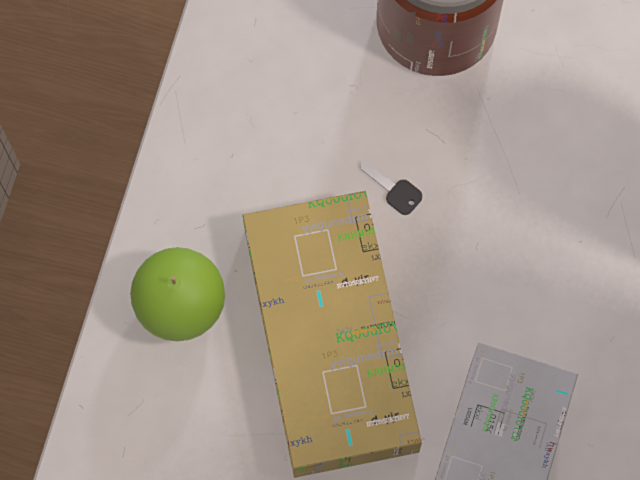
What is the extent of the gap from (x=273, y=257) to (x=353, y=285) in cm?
5.7

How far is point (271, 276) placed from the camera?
1.177 m

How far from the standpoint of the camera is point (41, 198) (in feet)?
7.116

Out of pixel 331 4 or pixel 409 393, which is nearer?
pixel 409 393

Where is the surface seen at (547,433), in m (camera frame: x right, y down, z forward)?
(0.144, 0.122, 1.108)

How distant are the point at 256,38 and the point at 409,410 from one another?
30.1cm

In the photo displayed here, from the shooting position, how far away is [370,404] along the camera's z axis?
1.151 meters

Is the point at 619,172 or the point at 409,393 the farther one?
the point at 619,172

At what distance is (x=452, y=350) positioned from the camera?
47.18 inches

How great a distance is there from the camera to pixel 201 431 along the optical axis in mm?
1183

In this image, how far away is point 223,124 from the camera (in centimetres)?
124.8

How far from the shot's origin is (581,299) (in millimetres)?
1209

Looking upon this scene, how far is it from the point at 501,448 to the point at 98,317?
0.295 metres

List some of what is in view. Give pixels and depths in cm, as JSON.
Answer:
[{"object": "box", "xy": [331, 334], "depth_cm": 116.5}]

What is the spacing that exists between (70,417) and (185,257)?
136 mm

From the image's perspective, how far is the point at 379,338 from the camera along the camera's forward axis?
1.164 metres

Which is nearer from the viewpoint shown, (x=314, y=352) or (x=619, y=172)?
(x=314, y=352)

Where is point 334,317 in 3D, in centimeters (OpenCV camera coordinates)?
(1.0, 5.2, 116.8)
